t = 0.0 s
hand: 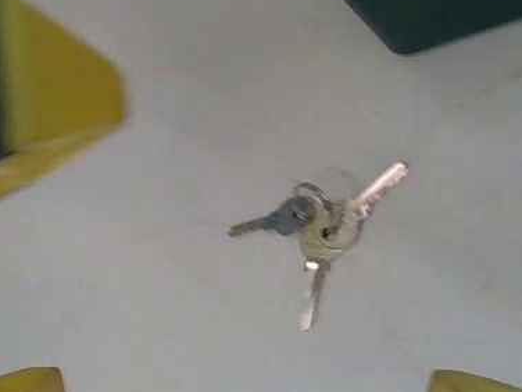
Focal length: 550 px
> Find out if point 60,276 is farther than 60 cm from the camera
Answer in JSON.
{"value": false}
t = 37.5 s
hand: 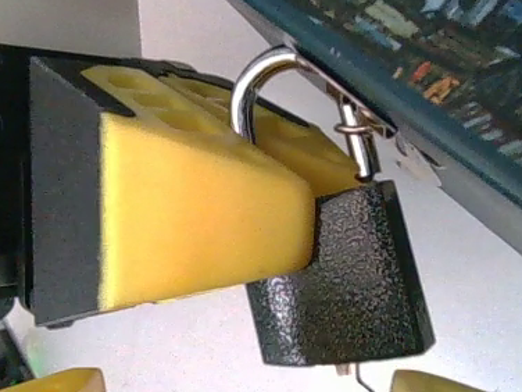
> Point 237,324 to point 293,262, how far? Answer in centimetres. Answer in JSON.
{"value_cm": 19.2}
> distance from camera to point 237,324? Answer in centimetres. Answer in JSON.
{"value_cm": 27.8}
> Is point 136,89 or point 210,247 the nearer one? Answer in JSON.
{"value": "point 210,247"}
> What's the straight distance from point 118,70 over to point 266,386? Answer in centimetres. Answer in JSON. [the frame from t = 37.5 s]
{"value_cm": 18.5}
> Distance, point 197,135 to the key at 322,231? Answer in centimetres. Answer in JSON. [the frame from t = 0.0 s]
{"value_cm": 8.4}
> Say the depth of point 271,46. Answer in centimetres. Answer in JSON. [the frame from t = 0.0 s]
{"value_cm": 23.7}
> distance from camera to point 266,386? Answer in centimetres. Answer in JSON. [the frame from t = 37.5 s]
{"value_cm": 26.1}
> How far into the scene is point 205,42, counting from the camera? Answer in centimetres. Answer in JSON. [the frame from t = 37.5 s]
{"value_cm": 30.1}
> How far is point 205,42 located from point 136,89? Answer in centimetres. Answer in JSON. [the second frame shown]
{"value_cm": 19.1}
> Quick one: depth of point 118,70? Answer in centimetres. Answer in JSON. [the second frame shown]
{"value_cm": 12.5}
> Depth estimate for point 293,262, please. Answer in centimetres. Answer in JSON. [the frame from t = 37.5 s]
{"value_cm": 9.4}
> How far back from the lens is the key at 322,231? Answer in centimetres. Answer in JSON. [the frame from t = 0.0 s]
{"value_cm": 20.1}
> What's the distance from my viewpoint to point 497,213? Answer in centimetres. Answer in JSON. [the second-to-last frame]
{"value_cm": 16.6}
